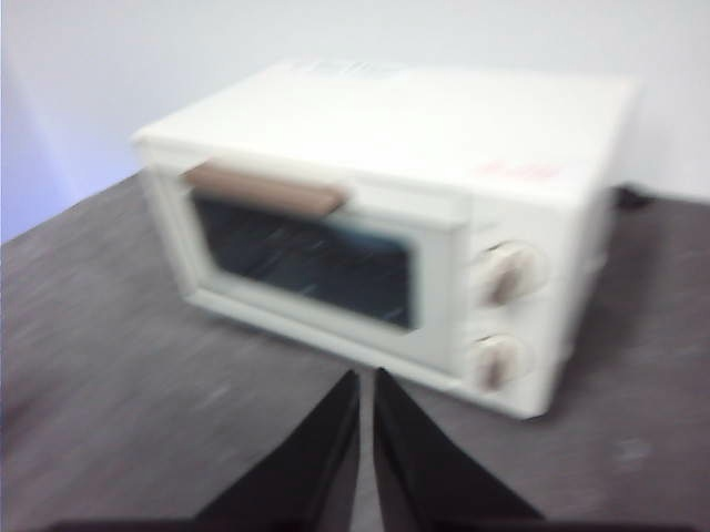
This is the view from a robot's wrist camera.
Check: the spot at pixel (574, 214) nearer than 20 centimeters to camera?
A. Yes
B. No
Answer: B
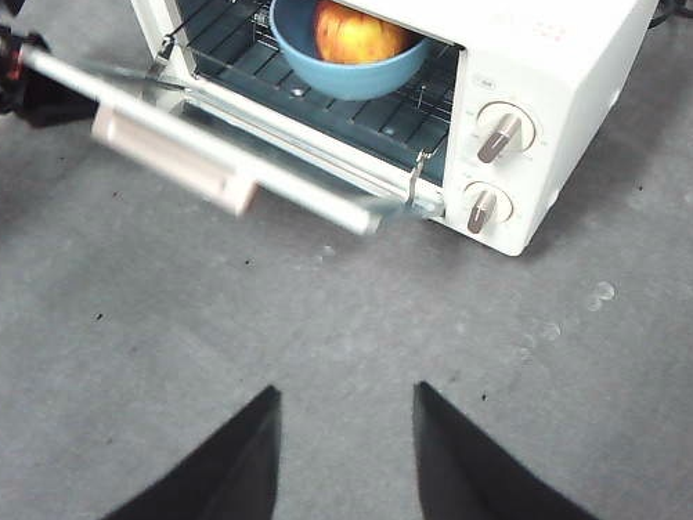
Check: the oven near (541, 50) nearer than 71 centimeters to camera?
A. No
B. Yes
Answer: B
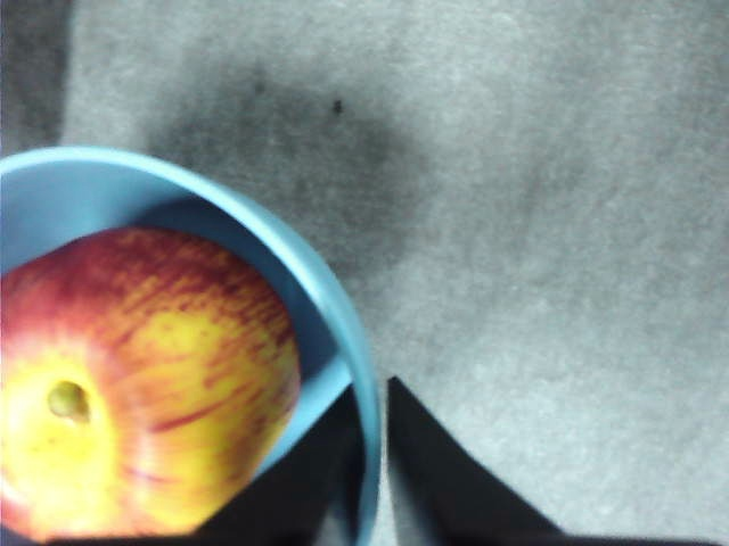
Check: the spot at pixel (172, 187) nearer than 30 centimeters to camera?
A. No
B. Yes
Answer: B
